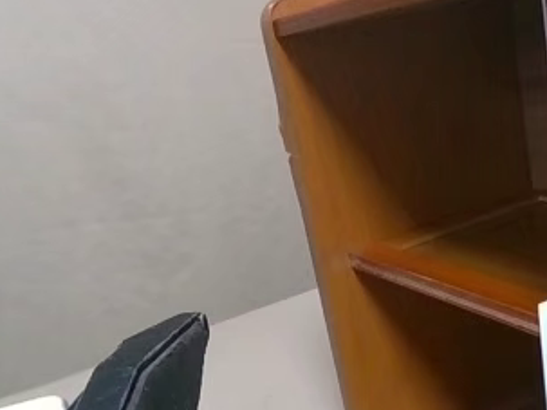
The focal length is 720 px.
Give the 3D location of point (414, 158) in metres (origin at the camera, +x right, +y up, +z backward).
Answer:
(0.092, 0.030, -0.459)

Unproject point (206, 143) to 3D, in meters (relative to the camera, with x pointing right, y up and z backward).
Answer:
(-0.080, 0.073, -0.877)

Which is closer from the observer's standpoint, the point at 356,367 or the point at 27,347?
the point at 356,367

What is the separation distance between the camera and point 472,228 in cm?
45.8

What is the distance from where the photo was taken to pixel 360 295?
0.450 m

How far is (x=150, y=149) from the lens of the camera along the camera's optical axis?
85.9 centimetres

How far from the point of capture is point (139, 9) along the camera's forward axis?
32.95 inches

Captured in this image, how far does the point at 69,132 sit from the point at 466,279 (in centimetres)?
59.5

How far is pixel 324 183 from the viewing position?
43.4 cm

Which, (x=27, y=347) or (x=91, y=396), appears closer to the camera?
(x=91, y=396)

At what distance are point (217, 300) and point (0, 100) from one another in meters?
0.346

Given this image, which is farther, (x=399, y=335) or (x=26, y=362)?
(x=26, y=362)

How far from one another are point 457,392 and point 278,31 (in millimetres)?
275

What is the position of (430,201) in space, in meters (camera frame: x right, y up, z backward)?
(0.105, 0.002, -0.467)

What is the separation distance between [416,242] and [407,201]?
0.108 feet

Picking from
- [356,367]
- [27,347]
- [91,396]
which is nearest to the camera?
[91,396]

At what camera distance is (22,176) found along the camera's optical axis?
0.820m

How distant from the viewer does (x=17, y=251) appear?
2.710 feet

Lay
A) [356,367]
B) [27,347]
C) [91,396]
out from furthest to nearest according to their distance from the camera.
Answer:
1. [27,347]
2. [356,367]
3. [91,396]

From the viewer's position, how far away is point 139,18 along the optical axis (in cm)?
83.8

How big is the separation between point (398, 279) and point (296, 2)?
169 millimetres

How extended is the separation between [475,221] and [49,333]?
1.865ft

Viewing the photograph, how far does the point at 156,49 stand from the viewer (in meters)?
0.847
